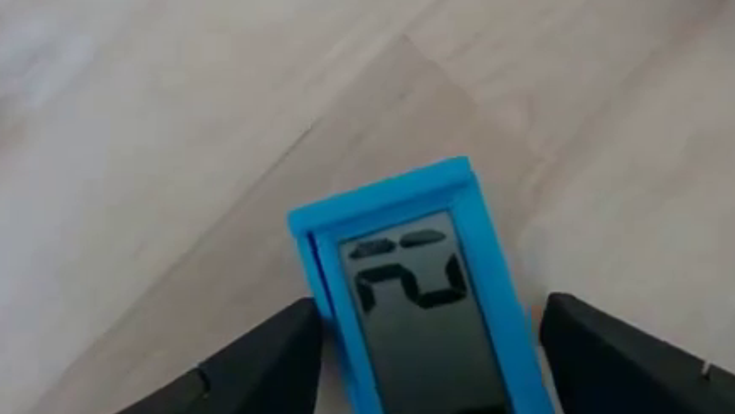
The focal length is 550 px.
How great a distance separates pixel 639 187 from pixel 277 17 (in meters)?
0.081

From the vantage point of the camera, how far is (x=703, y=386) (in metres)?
0.066

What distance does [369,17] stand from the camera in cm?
11.6

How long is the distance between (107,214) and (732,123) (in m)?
0.127

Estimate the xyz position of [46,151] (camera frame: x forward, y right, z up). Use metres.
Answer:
(0.117, -0.066, 0.011)

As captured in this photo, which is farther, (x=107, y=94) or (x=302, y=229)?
(x=107, y=94)

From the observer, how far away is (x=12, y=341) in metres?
0.111

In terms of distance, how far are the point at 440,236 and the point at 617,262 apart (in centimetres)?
3.7

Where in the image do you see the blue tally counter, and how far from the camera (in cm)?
(435, 341), 9.4 cm

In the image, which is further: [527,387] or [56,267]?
[56,267]

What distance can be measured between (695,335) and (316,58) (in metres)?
0.092

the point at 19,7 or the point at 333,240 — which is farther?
the point at 19,7

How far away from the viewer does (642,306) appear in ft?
0.338

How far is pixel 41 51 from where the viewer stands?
0.394 feet

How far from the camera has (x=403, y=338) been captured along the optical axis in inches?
3.71

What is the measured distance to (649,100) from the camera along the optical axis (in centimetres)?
10.9

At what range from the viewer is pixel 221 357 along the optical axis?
7.8 centimetres

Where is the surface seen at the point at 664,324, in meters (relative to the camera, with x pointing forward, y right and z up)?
(0.102, 0.057, -0.023)
